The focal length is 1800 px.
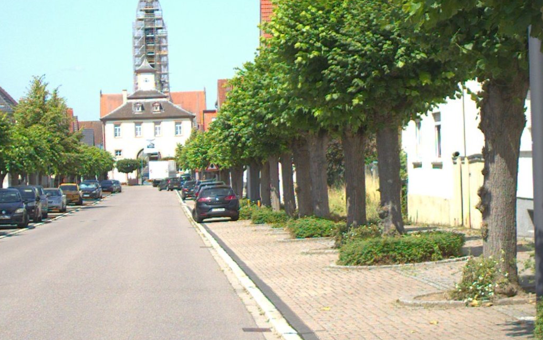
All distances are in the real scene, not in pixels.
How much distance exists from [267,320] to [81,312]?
2.33 metres

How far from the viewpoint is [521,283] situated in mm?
20460

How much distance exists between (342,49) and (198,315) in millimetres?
9374

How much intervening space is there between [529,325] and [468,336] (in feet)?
3.12

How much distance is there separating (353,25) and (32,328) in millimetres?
11843

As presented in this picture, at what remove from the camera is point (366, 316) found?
19.0 meters

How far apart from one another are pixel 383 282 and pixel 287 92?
1235cm

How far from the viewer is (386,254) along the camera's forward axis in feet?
94.5

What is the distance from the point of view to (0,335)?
1760cm

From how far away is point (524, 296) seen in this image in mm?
20320

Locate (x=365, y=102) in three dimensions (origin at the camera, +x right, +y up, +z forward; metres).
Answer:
(1.52, 1.08, 29.17)

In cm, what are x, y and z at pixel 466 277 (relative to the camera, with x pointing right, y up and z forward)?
(257, -141, 2392)

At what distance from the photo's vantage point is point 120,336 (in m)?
17.5

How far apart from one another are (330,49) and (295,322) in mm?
10041

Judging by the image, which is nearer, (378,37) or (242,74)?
(378,37)

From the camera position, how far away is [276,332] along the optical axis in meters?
18.1

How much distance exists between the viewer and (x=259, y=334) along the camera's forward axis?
1793cm

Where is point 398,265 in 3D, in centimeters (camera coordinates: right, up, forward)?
(195, -146, 2776)

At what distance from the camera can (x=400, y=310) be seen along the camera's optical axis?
63.6 feet
